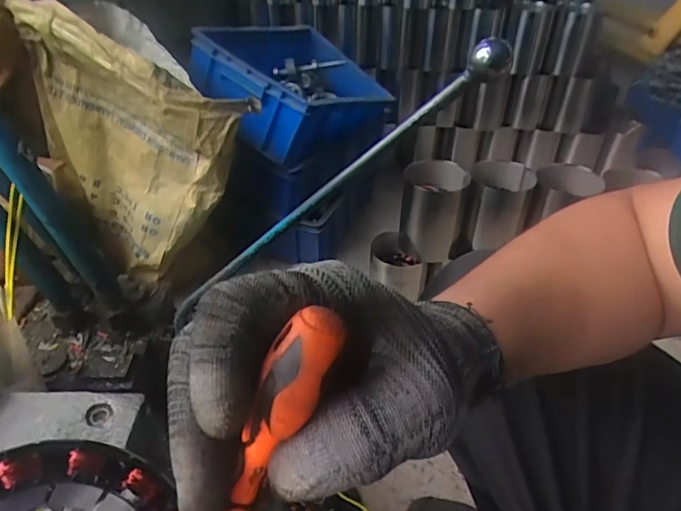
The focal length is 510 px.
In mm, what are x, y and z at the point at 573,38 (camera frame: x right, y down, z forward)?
(678, -630, 1471)

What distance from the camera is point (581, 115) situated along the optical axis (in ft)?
5.419

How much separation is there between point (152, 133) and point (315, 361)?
0.856m

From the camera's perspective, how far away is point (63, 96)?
0.886 m

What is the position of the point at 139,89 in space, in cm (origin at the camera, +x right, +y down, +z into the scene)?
(-32.1, -26.4, 80.5)

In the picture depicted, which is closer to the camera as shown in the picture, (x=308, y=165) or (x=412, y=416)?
(x=412, y=416)

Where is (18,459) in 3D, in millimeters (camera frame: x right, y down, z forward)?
(-132, 84, 208)

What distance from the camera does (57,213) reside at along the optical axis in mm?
459

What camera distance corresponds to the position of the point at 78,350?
1.789ft

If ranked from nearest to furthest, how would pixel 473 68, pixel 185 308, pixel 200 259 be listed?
pixel 473 68, pixel 185 308, pixel 200 259

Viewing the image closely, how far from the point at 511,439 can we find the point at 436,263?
0.633m

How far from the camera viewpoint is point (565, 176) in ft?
3.269

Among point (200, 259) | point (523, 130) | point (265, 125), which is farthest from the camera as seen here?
point (523, 130)

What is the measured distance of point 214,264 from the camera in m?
1.290

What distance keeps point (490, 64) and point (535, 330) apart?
0.179 metres

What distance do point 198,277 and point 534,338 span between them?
3.643ft

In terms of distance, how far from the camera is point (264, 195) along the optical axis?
1.104 meters

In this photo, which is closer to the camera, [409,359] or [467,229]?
[409,359]

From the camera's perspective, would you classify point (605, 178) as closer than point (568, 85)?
Yes

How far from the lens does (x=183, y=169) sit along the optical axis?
3.015ft

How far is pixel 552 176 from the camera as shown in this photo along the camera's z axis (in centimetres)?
99.1

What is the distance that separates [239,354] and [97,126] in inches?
35.52

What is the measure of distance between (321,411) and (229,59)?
93.1 cm
